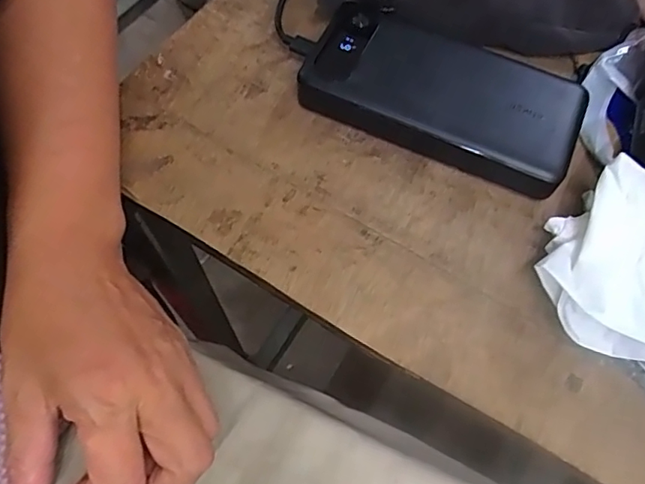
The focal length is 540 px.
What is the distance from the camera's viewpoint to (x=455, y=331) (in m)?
0.267

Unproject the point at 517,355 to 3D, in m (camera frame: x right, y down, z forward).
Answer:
(0.095, 0.055, 0.263)

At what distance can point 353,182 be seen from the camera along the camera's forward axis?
29.9 cm

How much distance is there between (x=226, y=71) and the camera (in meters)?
0.330

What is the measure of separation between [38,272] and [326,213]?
0.136 metres

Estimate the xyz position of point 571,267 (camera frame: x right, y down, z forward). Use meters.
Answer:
(0.117, 0.012, 0.250)

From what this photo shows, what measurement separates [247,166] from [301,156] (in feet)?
0.099

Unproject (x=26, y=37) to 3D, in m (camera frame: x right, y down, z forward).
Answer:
(-0.134, -0.093, 0.253)

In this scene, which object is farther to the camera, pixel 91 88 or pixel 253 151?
pixel 253 151

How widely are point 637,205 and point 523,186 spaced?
5.7 cm

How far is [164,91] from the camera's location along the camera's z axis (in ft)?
1.051

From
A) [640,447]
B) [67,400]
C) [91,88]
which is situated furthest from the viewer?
[91,88]

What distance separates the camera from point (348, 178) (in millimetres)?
300

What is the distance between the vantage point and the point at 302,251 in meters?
0.283

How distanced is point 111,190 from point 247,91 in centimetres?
9.8

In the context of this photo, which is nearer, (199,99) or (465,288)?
(465,288)

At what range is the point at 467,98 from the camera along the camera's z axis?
293mm

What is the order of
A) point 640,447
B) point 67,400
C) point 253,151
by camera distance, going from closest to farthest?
point 67,400
point 640,447
point 253,151

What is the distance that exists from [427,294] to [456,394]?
0.163 ft

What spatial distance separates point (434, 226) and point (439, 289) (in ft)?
0.117

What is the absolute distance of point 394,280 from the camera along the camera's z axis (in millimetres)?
278

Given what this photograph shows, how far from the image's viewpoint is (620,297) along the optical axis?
0.773 feet

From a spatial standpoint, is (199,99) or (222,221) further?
(199,99)
